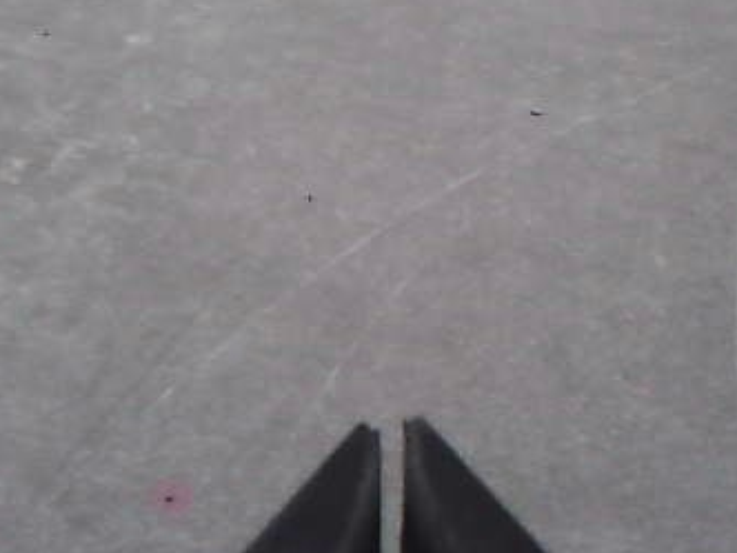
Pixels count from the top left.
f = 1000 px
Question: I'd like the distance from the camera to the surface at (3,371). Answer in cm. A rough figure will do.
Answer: That's 29 centimetres.

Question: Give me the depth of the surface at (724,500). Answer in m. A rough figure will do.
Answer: Maybe 0.28 metres.

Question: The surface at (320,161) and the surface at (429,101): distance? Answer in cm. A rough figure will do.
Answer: roughly 8 centimetres

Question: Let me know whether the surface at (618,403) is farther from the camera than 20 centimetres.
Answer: Yep.

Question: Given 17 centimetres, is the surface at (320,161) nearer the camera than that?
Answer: Nope.

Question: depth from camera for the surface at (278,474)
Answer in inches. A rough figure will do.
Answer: Its depth is about 11 inches.

